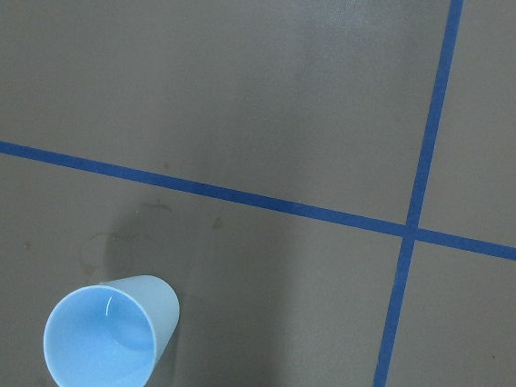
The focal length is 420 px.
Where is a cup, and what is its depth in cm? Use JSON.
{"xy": [108, 332], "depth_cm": 33.7}
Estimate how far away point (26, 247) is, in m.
0.36
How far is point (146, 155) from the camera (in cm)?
35.3
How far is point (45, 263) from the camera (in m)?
0.36
